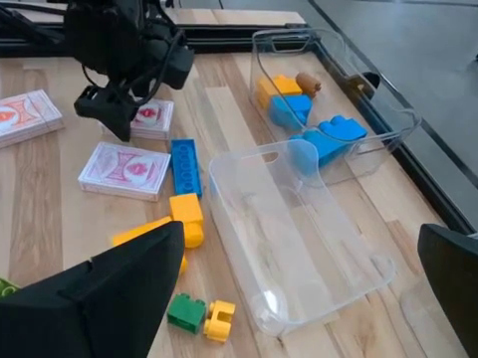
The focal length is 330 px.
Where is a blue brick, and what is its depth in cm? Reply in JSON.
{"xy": [187, 183], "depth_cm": 41.3}
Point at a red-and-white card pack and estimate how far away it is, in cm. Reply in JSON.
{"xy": [125, 169], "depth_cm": 40.1}
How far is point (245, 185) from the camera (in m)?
0.447
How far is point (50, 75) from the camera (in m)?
0.504
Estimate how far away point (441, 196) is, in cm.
49.4
